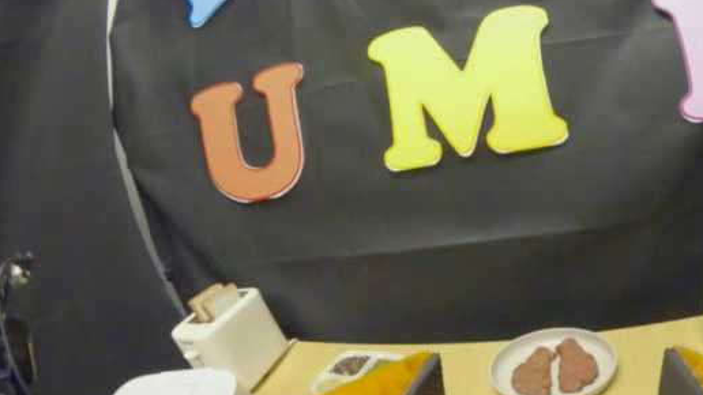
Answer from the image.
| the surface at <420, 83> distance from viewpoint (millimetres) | 826 |
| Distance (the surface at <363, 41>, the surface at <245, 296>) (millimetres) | 621 |
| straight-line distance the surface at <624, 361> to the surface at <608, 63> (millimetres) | 596 |
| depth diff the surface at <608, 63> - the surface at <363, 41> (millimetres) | -196 |
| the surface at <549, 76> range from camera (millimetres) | 715 |
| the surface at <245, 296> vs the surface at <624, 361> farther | surface at <245, 296> |
